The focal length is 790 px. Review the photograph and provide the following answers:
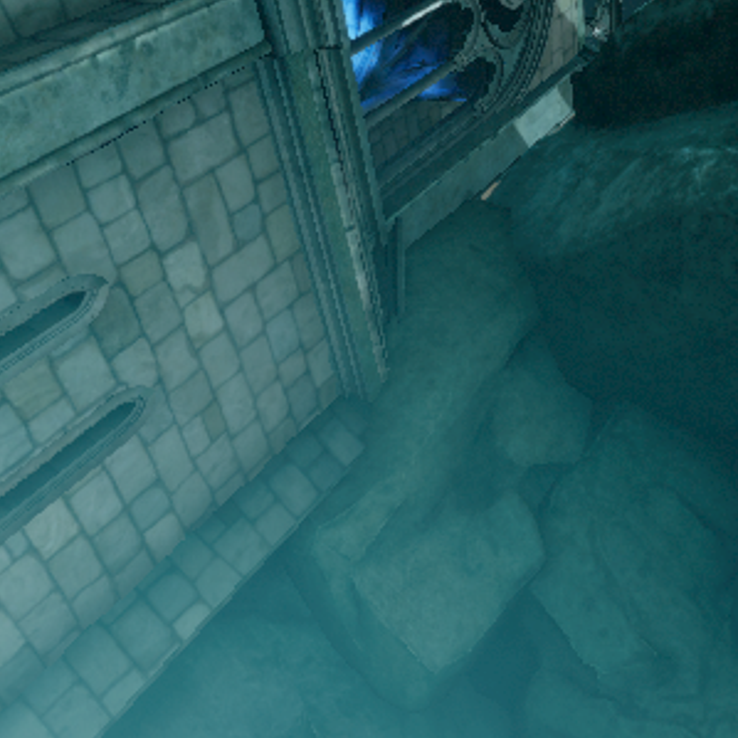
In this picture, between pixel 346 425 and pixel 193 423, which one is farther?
pixel 346 425

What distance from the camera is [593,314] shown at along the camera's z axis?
25.3ft

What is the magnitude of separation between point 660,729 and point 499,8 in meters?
8.97

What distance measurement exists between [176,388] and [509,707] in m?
5.08

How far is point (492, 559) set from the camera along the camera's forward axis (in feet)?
24.0

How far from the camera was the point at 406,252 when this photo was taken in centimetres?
876

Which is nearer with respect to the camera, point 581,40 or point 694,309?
point 694,309

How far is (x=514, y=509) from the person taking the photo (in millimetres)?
7471

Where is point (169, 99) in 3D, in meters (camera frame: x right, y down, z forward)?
(-1.18, -1.59, 4.43)

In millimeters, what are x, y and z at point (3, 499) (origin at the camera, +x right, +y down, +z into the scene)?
(-2432, 840, 5278)

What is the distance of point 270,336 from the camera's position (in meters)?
6.58

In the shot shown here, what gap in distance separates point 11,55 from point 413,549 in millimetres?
5077

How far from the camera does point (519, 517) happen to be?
746 cm

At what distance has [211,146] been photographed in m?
5.50

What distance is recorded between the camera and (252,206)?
5985mm

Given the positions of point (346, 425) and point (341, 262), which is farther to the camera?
point (346, 425)

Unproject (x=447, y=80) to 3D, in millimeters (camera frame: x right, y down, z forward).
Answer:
(1229, -4580, 12027)

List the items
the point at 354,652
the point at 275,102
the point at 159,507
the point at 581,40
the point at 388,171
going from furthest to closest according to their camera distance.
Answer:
the point at 581,40 → the point at 388,171 → the point at 354,652 → the point at 159,507 → the point at 275,102

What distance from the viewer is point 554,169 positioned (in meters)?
9.15

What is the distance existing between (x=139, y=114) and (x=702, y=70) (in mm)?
5733

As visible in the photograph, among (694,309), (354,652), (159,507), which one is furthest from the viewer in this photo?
(354,652)

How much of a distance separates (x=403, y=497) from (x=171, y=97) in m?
4.08

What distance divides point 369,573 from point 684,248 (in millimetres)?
3800
